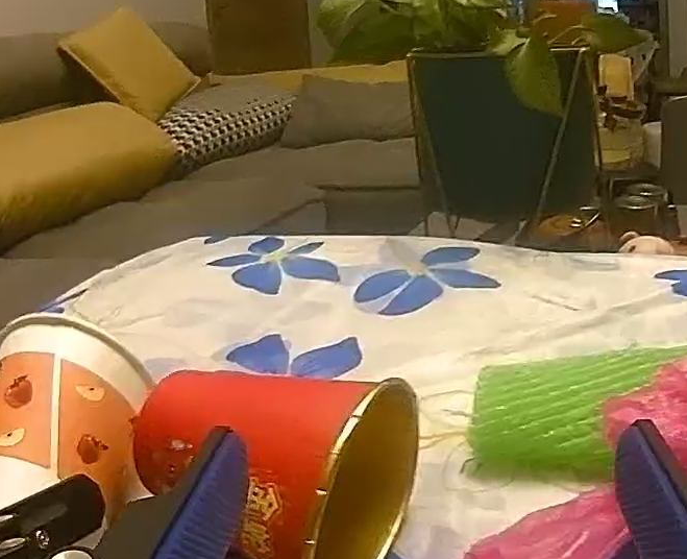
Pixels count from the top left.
Along the viewing direction, how far away is the potted plant at column 485, row 10? (in mm) Answer in JSON.
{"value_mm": 475}

Along the viewing direction, how far away is point column 587, row 91? (in mm) Answer in JSON.
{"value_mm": 520}

Along the viewing direction, how far away is the green ribbed cup at column 566, row 409? (in mm) Answer in JSON.
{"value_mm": 232}

